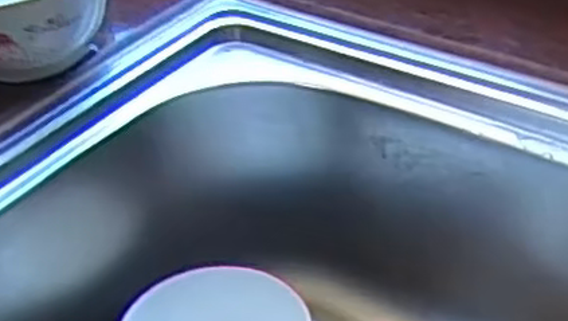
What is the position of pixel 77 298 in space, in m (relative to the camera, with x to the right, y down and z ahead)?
(-0.141, 0.094, 0.605)

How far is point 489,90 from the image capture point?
0.565m

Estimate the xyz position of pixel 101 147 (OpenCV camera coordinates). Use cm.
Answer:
(-12.2, -0.9, 59.8)

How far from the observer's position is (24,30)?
0.548m

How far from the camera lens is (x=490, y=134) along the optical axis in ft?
1.818

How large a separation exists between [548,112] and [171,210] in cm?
27.2

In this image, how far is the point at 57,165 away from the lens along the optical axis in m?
0.572

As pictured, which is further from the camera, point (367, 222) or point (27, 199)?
point (367, 222)

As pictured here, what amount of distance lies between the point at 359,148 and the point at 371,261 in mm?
99

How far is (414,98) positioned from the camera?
1.913ft

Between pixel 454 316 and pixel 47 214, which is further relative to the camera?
pixel 454 316

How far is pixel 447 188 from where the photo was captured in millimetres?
594

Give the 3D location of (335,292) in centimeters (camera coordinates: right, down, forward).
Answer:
(3.9, 10.1, 68.9)

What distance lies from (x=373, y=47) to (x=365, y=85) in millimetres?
30

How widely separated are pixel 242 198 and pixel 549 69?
23.8cm

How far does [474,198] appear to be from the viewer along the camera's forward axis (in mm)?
582

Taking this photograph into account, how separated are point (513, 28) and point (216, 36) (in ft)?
0.679

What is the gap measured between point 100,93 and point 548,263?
318 mm

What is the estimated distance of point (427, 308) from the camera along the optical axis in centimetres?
65.2

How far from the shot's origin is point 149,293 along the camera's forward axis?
0.603m
